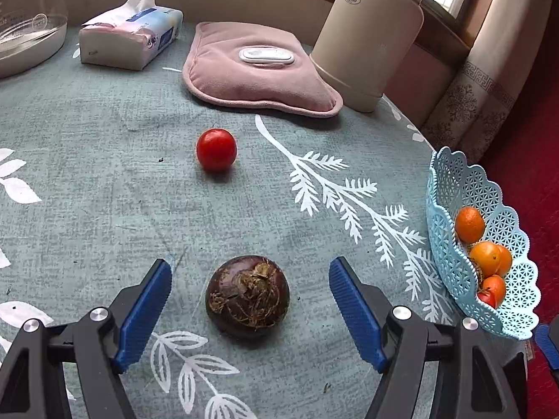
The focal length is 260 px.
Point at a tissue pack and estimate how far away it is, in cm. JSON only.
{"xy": [127, 36], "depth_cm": 21.5}
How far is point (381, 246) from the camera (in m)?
0.179
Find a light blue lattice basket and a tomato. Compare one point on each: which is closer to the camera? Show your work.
Light blue lattice basket: pixel (457, 186), depth ≈ 23.4 cm
Tomato: pixel (216, 146), depth ≈ 17.1 cm
Depths: 17.1 < 23.4
Closer: tomato
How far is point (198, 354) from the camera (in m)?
0.107
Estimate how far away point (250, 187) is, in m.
0.182
